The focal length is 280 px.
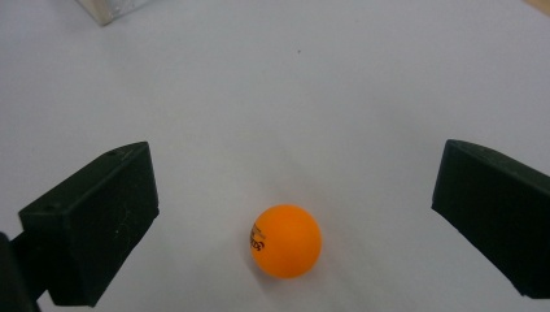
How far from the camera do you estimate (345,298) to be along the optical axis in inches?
6.51

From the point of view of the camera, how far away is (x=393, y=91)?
0.23m

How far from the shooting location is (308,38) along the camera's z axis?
0.25 metres

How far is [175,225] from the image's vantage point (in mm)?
183

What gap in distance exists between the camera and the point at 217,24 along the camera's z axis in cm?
25.9

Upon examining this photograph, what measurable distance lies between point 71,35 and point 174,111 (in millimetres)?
132

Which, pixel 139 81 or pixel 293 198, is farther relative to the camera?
pixel 139 81

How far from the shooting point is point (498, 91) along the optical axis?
0.23 meters

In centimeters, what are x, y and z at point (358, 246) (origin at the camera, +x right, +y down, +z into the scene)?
(5.3, 5.7, 17.8)

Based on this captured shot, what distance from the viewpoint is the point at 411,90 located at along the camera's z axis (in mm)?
228

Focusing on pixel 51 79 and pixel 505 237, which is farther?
pixel 51 79

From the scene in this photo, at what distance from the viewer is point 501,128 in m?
0.21

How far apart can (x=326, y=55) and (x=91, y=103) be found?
196mm

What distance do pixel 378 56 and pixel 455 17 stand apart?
9.4 cm

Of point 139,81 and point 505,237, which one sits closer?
point 505,237

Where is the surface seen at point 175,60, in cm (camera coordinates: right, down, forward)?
(-8.4, -8.1, 24.0)

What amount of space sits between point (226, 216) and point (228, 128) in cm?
6.7
